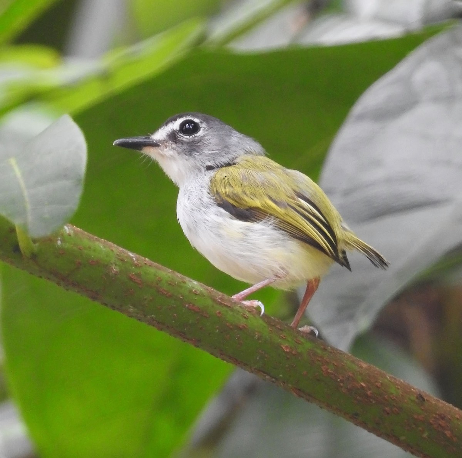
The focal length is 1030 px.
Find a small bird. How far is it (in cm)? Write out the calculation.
Pixel: (248, 208)
Edges: (156, 131), (385, 268)
Apparent size = sqrt((385 - 156)^2 + (268 - 131)^2) = 267 px
Actual size: about 5.6 cm
Depth = focal length * actual size / apparent size = 1030 * 5.6 / 267 = 21.6 cm
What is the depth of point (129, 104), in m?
0.236
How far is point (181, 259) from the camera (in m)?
0.250
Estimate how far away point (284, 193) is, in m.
0.215
